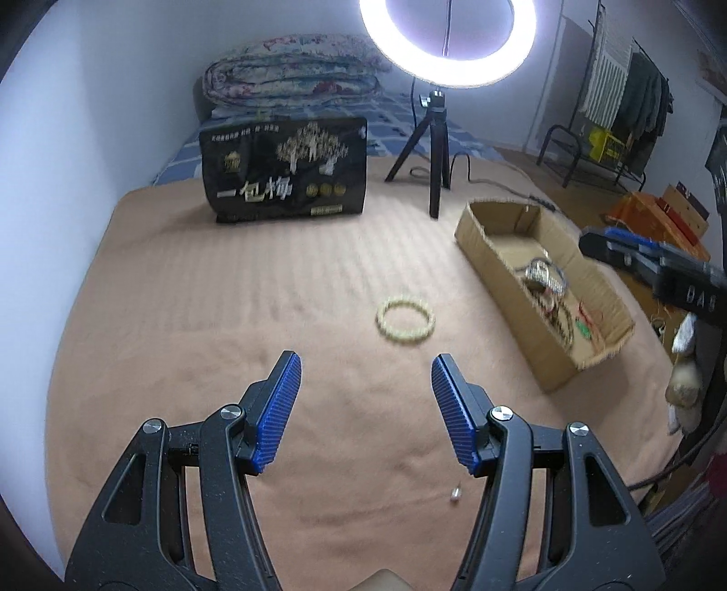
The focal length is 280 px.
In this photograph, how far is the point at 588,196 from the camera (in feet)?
4.794

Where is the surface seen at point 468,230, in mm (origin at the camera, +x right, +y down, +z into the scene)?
(135, -74, 345)

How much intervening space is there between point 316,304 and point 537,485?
0.987 ft

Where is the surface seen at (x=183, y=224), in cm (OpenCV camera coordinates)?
(-29.1, -10.0, 37.6)

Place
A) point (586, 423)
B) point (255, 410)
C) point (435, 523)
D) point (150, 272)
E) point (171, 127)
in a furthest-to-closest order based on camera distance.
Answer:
point (171, 127) > point (150, 272) > point (586, 423) > point (435, 523) > point (255, 410)

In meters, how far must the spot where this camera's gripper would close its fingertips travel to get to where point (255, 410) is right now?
0.063

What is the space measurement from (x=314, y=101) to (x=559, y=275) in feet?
3.416

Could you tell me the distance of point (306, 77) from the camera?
2.751 feet

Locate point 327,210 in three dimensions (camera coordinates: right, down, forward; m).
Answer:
(-0.054, -0.112, 0.396)

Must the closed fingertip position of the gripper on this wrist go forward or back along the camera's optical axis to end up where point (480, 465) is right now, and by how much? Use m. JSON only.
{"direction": "back", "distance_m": 0.072}

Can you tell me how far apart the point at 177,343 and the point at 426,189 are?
0.468m

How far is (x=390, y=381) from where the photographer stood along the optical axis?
24.9 centimetres

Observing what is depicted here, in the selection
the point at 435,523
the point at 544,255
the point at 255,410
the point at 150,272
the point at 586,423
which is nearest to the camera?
the point at 255,410

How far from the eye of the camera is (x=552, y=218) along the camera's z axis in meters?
0.366

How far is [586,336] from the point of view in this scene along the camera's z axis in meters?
0.283

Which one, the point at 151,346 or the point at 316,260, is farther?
the point at 316,260

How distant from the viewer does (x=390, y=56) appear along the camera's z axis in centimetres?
28.5

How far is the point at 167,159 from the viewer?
0.610m

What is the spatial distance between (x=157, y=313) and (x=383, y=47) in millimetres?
446

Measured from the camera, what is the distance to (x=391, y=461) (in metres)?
0.200

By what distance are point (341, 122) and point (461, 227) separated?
0.216 meters

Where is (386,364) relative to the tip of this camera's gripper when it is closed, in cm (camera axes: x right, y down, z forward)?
(2.1, 3.9, 12.9)

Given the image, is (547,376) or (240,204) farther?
(240,204)

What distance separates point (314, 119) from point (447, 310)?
0.290 metres

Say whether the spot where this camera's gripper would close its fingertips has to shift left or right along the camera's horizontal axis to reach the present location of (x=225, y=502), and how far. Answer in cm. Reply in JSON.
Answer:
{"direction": "left", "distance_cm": 3.1}

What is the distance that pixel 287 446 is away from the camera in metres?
0.201

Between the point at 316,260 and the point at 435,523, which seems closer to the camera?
the point at 435,523
